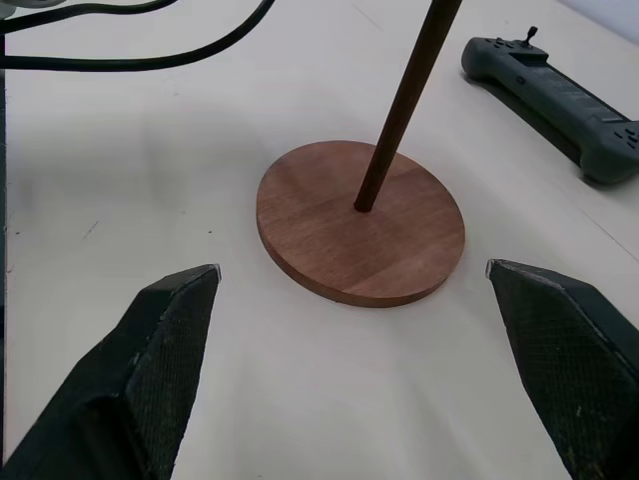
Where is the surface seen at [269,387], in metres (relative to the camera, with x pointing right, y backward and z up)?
(-0.021, -0.183, -0.069)

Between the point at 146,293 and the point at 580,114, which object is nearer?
the point at 146,293

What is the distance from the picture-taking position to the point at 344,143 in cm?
29.8

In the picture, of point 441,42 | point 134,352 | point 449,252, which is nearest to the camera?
point 134,352

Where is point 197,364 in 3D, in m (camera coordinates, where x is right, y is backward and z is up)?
(-0.025, -0.085, -0.027)

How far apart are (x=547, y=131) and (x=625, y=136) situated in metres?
0.065

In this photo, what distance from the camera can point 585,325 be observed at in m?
0.067

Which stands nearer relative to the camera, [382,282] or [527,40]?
[382,282]

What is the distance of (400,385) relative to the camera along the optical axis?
19.5 centimetres

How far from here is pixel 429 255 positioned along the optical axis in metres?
0.241

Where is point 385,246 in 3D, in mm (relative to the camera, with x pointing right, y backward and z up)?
(44, -240, -4)

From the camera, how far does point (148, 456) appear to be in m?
0.061

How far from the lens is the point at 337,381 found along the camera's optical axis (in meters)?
0.191

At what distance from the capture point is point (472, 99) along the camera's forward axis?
0.402 meters

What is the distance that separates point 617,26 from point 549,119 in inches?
16.65

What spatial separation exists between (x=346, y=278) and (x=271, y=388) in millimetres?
72

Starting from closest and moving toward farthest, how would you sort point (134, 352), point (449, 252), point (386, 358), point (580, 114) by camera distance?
point (134, 352) < point (386, 358) < point (449, 252) < point (580, 114)

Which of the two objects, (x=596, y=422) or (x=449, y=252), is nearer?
(x=596, y=422)

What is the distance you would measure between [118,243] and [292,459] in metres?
0.150

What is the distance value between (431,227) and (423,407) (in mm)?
114

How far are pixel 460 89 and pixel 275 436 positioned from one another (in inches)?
15.06

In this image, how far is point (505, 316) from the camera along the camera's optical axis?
0.313ft

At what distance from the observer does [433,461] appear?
0.565 ft
